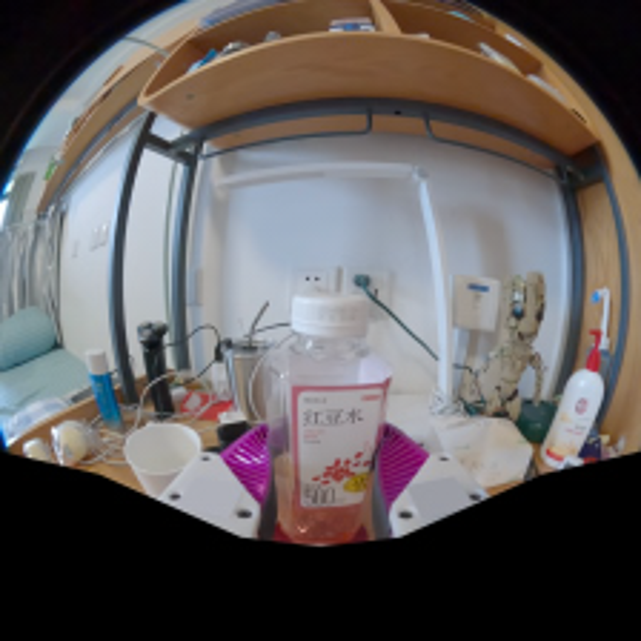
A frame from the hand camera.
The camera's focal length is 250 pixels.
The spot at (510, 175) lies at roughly 31.5 cm from the camera.
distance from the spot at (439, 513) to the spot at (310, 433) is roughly 6.3 cm
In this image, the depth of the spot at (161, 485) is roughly 12.4 cm.
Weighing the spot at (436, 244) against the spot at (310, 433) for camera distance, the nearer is the spot at (310, 433).
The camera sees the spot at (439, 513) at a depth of 5.6 cm.
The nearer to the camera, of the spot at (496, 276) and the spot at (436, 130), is the spot at (436, 130).
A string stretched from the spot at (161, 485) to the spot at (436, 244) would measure 41.1 cm.
